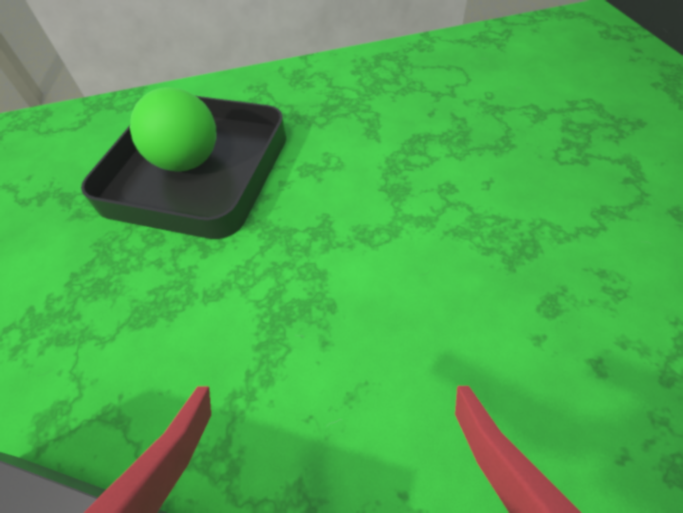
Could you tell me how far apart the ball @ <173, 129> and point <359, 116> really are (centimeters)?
17.5

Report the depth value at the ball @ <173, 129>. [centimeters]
32.4

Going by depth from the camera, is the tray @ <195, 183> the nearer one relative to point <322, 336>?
No

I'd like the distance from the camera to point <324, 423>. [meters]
0.249

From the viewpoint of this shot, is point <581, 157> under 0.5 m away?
Yes

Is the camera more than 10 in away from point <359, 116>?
Yes

